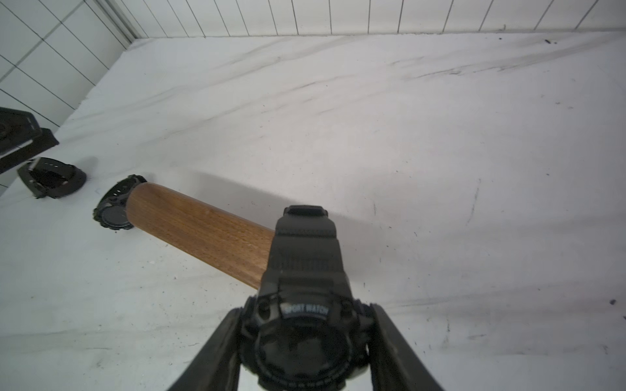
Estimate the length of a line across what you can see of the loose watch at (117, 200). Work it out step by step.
Real size ≈ 7.7 cm
Endpoints: (110, 228), (124, 179)
Size in the image = √((124 − 110)² + (228 − 179)²) = 51 px
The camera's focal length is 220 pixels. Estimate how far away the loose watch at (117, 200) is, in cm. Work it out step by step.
Depth = focal length × real size / size in the image = 220 × 7.7 / 51 = 33.2 cm
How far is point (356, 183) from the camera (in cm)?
29.1
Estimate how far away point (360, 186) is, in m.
0.288
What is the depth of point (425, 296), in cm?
22.4
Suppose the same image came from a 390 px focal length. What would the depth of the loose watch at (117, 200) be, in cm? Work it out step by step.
Depth = focal length × real size / size in the image = 390 × 7.7 / 51 = 58.9 cm
